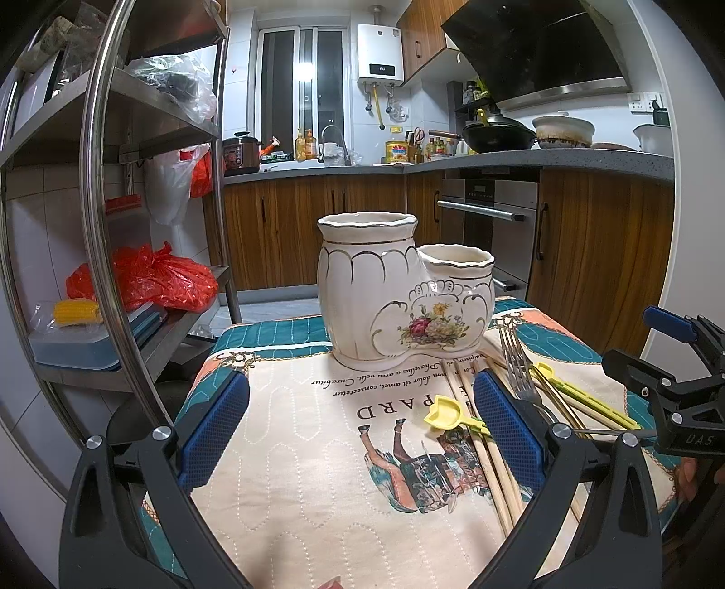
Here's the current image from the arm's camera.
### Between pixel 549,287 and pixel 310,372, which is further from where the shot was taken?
pixel 549,287

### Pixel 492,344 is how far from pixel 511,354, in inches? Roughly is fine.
roughly 1 in

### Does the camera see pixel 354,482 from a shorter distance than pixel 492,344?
yes

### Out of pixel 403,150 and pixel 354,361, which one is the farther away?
pixel 403,150

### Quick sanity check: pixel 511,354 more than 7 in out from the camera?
yes

